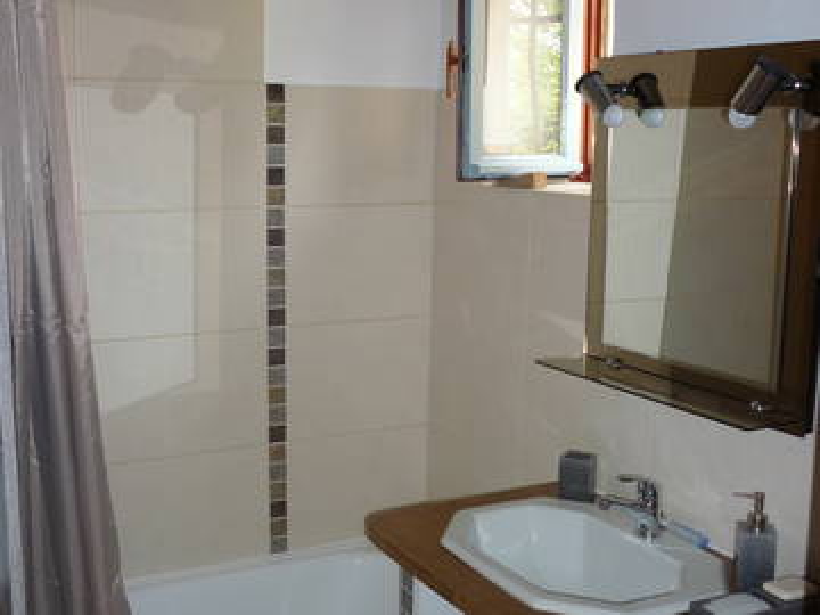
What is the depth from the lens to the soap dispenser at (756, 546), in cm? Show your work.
Edges: (756, 491), (752, 589)
Real size across the view ≈ 16.2 cm
Size in pixels = √((756 - 752)² + (589 - 491)²) = 98 px
Focal length ≈ 1040 px
Distance from the camera = focal length · real size / size in pixels = 1040 · 16.2 / 98 = 171.9 cm
